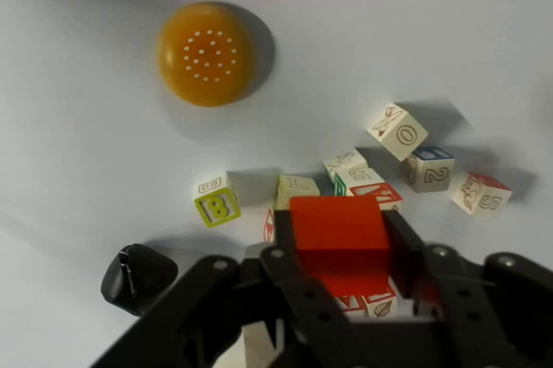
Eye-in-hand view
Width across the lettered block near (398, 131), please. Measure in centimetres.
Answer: My estimate is 3.9 centimetres.
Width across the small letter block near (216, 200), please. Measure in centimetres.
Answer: My estimate is 3.4 centimetres.
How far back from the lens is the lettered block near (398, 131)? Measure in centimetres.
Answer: 30.2 centimetres, roughly.
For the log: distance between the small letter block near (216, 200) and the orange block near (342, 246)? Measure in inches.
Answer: roughly 7.0 inches
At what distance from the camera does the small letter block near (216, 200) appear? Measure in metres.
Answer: 0.308 metres, roughly.
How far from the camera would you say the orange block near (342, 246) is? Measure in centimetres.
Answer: It's 14.7 centimetres away.
